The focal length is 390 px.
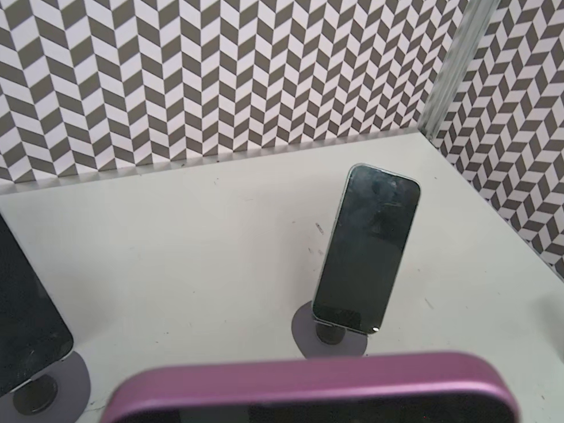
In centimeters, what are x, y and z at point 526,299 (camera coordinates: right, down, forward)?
(32.9, 11.0, 50.4)

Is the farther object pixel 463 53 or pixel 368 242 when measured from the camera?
pixel 463 53

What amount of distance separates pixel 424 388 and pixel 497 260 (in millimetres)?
567

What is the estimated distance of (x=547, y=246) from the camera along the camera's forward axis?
62.0 centimetres

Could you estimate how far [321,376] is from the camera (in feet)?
0.208

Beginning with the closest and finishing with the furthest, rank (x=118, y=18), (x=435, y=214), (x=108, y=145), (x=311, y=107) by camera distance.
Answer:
(x=118, y=18) → (x=108, y=145) → (x=435, y=214) → (x=311, y=107)

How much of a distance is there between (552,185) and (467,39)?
0.874 ft

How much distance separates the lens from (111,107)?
520 mm

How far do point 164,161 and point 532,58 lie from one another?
59.2 centimetres

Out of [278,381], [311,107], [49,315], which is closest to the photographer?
[278,381]

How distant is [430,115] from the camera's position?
2.516 feet

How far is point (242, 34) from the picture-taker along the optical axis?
52.6 cm

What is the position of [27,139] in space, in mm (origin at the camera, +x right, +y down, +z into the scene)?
(-319, -82, 505)

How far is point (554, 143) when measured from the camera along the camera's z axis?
583mm

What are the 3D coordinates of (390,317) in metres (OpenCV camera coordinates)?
(0.131, 0.119, 0.456)

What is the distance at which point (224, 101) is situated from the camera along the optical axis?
580mm

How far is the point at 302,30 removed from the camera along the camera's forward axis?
21.80 inches

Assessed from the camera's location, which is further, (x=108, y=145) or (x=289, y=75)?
(x=289, y=75)

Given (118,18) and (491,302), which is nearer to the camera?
(118,18)

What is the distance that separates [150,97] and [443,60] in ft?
1.694

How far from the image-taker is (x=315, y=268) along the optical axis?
0.489m

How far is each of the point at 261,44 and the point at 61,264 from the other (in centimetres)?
36.6
